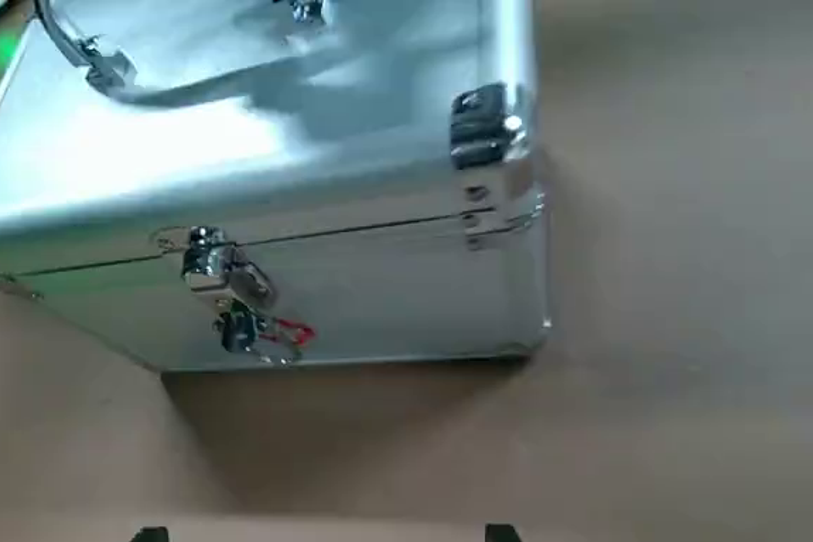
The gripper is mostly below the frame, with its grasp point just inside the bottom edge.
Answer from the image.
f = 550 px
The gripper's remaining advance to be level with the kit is 0.039 m.
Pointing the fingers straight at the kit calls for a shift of 0.024 m left and 0.104 m up.
